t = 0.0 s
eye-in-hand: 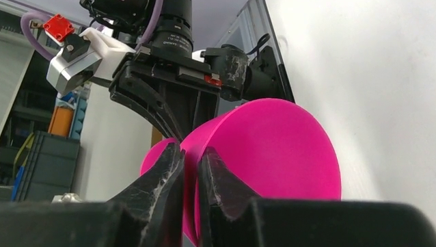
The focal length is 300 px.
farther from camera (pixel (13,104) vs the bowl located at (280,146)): Pixel (13,104)
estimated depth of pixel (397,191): 35 centimeters
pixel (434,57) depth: 35 centimeters
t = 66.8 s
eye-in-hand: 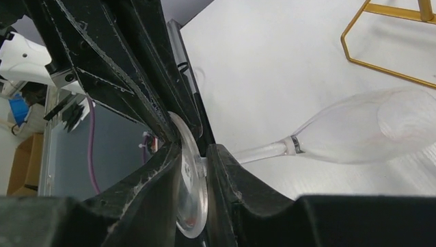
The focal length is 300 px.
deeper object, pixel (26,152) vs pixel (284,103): Pixel (26,152)
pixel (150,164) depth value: 11 centimeters
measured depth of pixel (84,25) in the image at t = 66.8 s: 13 centimeters
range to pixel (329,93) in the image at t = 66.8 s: 42 centimeters
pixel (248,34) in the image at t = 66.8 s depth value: 56 centimeters
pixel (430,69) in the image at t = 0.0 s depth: 35 centimeters
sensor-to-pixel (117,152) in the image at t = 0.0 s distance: 251 centimeters
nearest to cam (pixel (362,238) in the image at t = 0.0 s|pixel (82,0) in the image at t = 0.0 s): Pixel (362,238) in the image at t = 0.0 s
